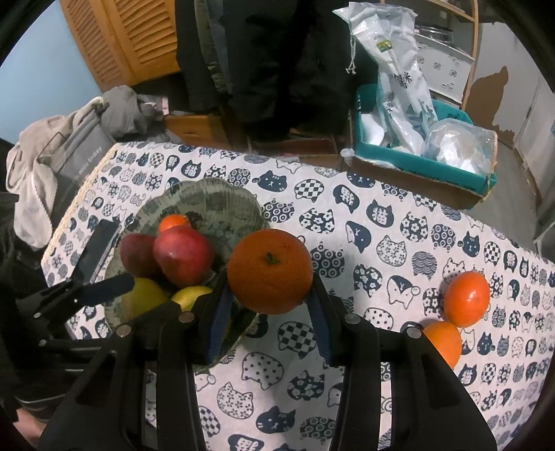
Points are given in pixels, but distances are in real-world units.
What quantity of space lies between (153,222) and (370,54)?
18.88 inches

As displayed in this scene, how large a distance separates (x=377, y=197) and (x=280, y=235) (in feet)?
0.666

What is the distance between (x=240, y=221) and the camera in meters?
0.280

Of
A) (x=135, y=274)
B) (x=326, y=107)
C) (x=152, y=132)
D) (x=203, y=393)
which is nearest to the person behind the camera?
(x=203, y=393)

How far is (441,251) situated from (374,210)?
0.361 ft

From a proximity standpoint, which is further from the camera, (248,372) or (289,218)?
(289,218)

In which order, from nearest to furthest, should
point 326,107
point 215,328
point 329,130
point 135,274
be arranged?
1. point 215,328
2. point 135,274
3. point 326,107
4. point 329,130

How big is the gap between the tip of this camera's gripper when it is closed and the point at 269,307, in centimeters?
3.4

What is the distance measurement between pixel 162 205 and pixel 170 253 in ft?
0.461

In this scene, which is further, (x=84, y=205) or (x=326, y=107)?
(x=326, y=107)

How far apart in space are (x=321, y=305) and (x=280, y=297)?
19mm

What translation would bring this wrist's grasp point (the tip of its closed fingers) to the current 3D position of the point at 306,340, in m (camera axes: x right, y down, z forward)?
(0.036, 0.076, 0.054)

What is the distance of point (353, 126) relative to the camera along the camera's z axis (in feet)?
1.326

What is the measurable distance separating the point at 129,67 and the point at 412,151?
101.1cm

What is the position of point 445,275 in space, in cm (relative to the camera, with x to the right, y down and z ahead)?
(22.6, 6.5, 19.8)

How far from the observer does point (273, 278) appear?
0.091 m

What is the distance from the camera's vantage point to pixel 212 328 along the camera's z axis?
2.88 inches

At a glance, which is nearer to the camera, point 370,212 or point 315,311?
point 315,311

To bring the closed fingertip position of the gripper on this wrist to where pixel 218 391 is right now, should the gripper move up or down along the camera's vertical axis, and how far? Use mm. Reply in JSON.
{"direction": "down", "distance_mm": 136}

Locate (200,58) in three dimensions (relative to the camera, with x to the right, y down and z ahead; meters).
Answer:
(-0.173, -0.425, 0.408)

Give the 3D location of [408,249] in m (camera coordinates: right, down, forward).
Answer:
(0.173, 0.031, 0.222)

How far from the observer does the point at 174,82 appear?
711 millimetres

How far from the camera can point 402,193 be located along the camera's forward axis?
0.243m

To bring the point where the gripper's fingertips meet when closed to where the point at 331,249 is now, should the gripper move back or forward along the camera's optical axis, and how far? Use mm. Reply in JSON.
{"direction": "forward", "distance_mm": 93}

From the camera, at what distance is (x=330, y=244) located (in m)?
0.225

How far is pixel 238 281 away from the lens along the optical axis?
0.097m

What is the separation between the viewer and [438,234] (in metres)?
0.213
